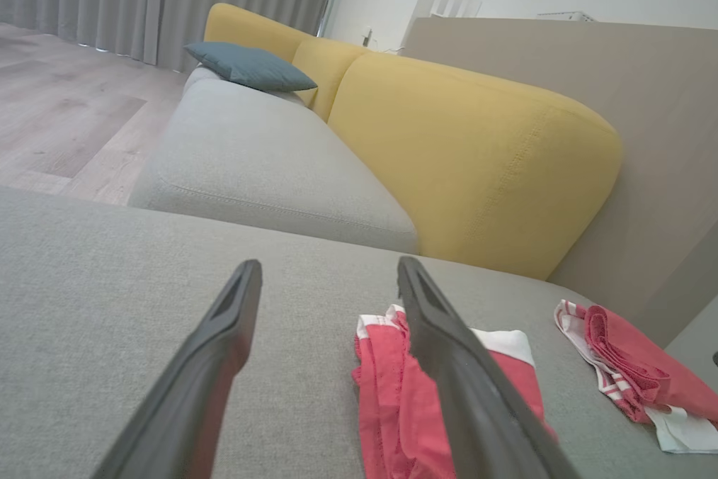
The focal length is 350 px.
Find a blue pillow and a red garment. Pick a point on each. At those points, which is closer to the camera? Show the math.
Blue pillow: at (250, 66), depth ≈ 153.3 cm
Red garment: at (639, 373), depth ≈ 35.4 cm
Depths: 35.4 < 153.3
Closer: red garment
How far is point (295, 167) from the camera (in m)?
0.716
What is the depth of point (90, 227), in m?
0.335
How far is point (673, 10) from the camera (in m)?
0.887
